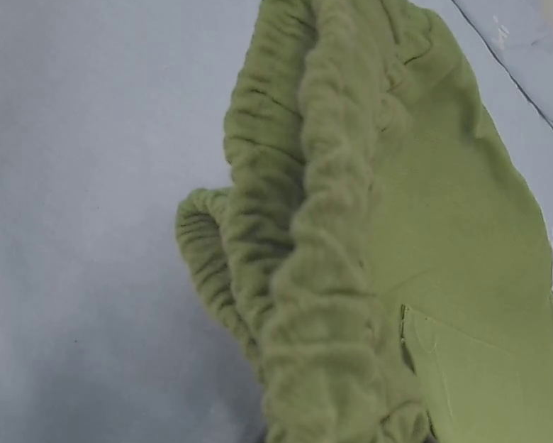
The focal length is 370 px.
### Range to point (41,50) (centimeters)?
About 10.1 cm.

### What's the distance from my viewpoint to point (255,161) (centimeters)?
It's about 7.2 cm away.

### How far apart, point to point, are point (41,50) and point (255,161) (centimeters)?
8.7 cm

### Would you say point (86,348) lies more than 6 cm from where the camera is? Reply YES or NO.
YES

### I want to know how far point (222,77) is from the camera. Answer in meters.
0.141 m, roughly.

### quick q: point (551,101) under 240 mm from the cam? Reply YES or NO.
NO

